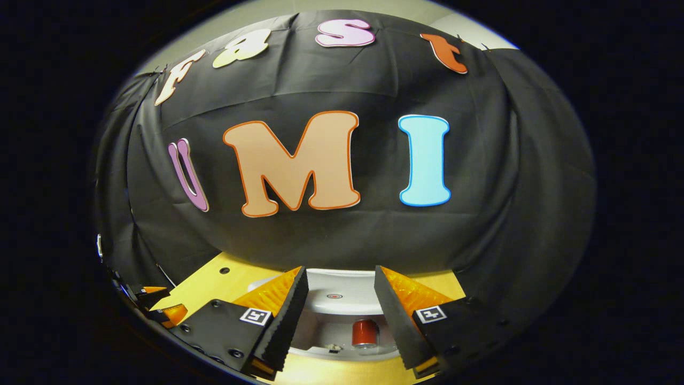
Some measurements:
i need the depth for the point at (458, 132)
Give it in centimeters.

Around 38.3 cm.

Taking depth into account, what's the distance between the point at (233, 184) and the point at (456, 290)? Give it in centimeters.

Estimated: 83.1 cm.

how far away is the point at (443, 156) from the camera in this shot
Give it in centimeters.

I'd say 40.7 cm.

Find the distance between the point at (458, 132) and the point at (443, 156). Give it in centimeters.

Roughly 10.9 cm in a straight line.

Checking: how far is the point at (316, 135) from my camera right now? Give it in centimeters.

Roughly 37.7 cm.

